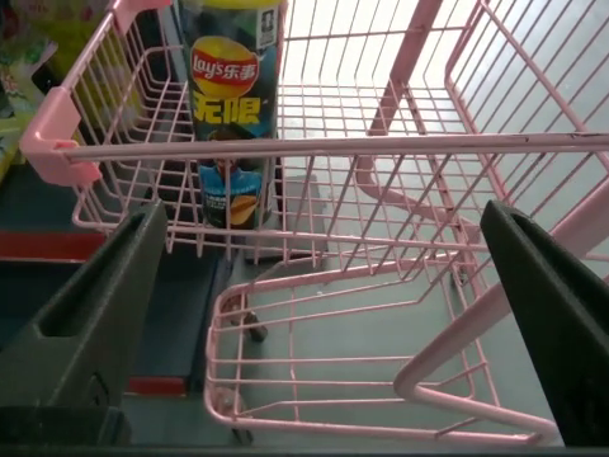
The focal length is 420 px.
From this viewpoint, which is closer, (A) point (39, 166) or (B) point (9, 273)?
(A) point (39, 166)

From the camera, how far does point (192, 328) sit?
31.12 inches

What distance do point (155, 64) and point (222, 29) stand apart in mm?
338

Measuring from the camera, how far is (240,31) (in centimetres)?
22.5

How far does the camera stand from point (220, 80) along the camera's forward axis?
9.72 inches

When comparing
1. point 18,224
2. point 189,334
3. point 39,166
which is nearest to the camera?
point 39,166

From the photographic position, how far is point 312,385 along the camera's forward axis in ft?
2.83

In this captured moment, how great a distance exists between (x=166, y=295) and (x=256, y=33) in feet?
2.32

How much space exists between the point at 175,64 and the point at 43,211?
244 millimetres

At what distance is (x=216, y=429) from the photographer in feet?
2.60

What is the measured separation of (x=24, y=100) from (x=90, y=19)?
0.14m

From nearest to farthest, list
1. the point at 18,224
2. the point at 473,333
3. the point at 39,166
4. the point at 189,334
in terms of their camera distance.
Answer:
the point at 39,166
the point at 473,333
the point at 18,224
the point at 189,334

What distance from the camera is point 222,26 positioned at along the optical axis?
222 millimetres

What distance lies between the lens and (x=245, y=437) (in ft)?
2.56

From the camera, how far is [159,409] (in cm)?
80.4

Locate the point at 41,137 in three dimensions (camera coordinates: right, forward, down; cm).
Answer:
(-16.5, 25.3, -5.7)

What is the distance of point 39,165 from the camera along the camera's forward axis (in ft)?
0.82

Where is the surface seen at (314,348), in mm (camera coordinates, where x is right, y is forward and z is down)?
(18, 902, 259)

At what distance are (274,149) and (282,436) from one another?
697 millimetres

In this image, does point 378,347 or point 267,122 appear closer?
point 267,122

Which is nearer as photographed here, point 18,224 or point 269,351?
point 18,224

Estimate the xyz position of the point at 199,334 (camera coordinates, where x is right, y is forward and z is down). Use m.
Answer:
(-0.204, 0.796, 0.204)

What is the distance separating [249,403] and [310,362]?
0.15 meters
